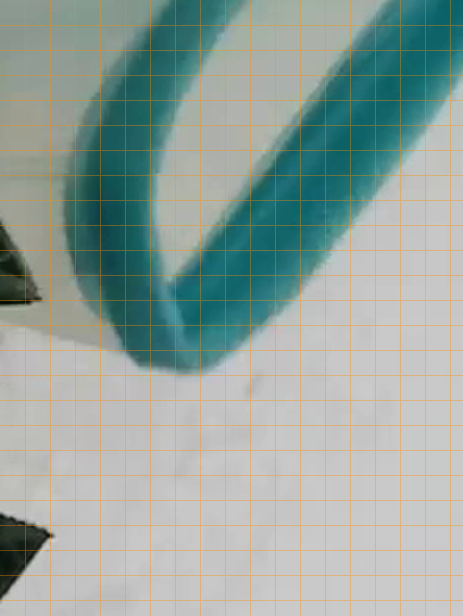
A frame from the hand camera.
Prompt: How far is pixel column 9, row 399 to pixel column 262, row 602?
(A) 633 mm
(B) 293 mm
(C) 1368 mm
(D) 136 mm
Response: D

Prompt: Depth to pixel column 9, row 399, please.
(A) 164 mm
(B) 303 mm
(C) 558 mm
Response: B

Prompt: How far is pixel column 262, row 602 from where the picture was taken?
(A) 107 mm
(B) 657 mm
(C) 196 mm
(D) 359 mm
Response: D

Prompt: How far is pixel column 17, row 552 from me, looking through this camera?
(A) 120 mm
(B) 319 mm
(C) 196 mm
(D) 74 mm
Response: A

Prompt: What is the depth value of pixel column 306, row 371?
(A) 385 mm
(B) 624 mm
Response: A

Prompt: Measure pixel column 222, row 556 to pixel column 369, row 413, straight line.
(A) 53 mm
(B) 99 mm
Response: B

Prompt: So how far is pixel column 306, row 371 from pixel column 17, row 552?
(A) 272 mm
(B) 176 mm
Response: A

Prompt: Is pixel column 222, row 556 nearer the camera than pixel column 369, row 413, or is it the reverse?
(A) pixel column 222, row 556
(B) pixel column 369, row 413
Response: A

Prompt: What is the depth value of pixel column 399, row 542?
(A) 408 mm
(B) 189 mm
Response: A

